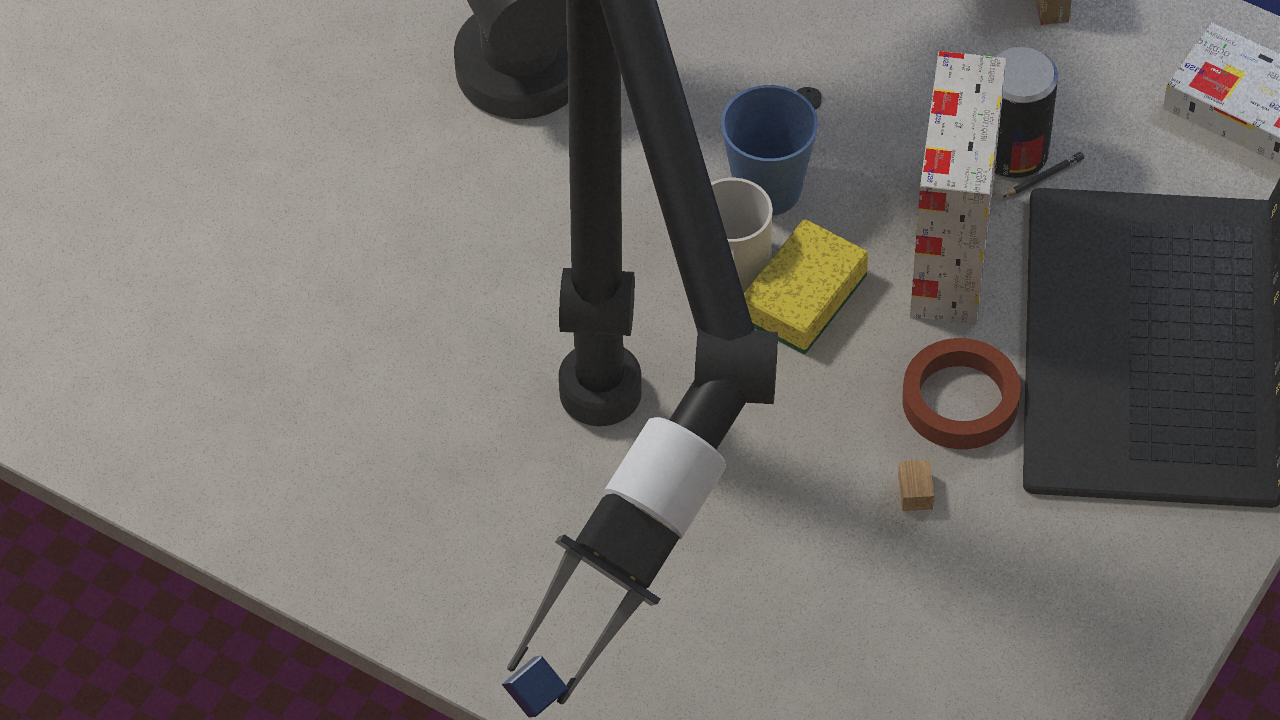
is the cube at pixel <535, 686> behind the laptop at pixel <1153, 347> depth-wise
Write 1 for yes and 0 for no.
0
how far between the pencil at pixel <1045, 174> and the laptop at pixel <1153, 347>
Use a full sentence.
The segment joining the pencil at pixel <1045, 174> and the laptop at pixel <1153, 347> has a length of 0.22 m.
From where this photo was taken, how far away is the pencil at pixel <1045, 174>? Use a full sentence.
The pencil at pixel <1045, 174> is at a depth of 3.55 m.
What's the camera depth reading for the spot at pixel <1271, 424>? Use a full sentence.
The camera depth at the spot at pixel <1271, 424> is 3.38 m.
